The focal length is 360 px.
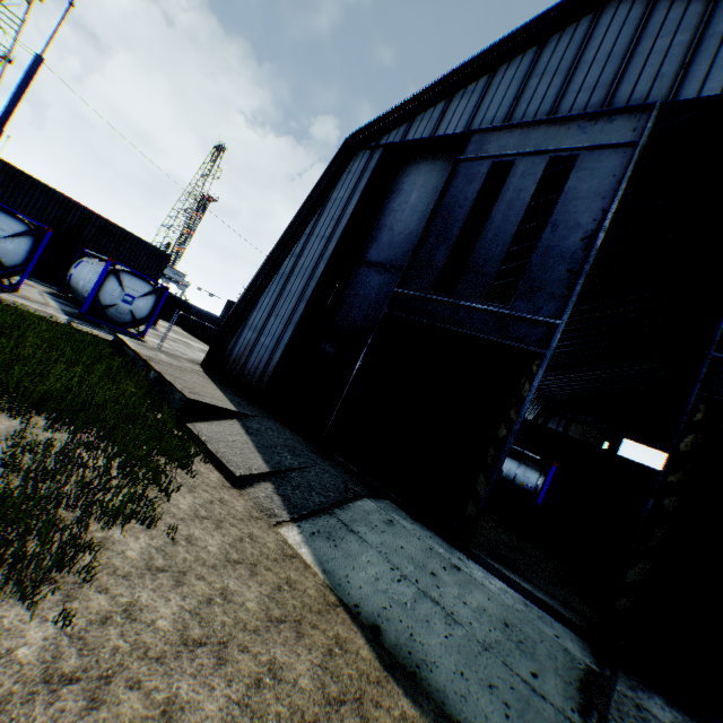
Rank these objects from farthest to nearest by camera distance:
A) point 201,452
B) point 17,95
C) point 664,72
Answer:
1. point 17,95
2. point 664,72
3. point 201,452

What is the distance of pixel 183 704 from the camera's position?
107 inches

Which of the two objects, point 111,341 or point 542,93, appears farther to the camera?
point 111,341

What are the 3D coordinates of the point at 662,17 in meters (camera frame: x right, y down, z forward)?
(7.33, -8.37, 8.80)

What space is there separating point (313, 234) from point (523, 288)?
8849mm

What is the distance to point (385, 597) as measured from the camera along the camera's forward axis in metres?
5.18

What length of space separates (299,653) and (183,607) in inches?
49.9

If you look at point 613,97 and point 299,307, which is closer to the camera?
point 613,97

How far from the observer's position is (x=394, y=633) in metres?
4.64

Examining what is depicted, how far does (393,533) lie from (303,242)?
37.9 ft

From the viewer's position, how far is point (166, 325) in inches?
1350

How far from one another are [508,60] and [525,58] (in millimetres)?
522

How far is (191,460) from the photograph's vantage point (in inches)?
261

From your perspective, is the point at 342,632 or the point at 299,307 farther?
the point at 299,307

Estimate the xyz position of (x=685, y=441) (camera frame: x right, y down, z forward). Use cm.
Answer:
(529, 130, 591)

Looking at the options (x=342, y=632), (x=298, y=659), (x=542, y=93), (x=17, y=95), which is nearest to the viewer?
(x=298, y=659)

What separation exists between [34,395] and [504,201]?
1079 cm

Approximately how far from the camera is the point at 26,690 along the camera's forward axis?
7.72ft

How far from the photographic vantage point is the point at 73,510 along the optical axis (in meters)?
4.12

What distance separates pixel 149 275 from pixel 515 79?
30535 millimetres

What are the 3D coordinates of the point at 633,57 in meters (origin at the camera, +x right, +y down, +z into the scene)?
(6.68, -7.49, 8.89)

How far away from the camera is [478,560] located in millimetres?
6879

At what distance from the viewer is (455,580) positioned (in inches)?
231
